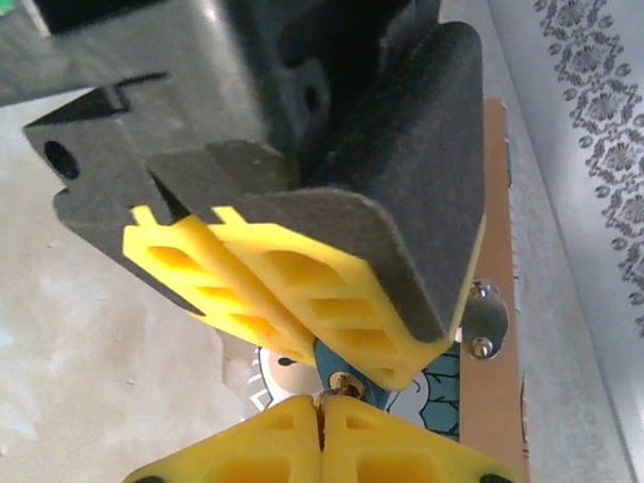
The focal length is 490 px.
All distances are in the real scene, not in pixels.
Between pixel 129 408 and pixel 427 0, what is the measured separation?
16.7 cm

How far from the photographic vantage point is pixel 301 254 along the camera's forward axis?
6.5cm

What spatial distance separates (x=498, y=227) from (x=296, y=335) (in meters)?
0.078

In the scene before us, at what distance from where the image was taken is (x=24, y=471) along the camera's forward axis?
6.00 inches

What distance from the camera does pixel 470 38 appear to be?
0.279ft

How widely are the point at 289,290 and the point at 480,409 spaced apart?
0.075 meters

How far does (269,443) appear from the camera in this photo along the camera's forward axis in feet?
0.240

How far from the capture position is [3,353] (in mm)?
157

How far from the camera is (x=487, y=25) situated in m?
0.570

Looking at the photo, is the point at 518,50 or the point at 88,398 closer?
the point at 88,398

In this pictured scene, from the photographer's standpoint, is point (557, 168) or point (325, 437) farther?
point (557, 168)

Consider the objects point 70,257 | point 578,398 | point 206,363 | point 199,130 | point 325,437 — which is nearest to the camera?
point 199,130

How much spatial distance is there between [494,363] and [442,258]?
2.76 inches

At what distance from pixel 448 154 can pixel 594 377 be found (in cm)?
51.4

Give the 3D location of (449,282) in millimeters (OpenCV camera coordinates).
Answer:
(18, 6, 70)

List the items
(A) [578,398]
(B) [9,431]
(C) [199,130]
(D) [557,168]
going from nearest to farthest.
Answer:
(C) [199,130] → (B) [9,431] → (A) [578,398] → (D) [557,168]

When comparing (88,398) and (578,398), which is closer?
(88,398)

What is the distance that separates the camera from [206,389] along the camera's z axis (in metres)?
0.202

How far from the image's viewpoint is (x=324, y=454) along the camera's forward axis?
70mm

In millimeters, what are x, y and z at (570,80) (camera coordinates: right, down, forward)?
(287, -185, 565)

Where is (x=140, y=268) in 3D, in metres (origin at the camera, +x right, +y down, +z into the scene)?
(-0.030, 0.004, 0.080)

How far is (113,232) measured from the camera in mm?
72

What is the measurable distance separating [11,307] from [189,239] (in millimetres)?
130
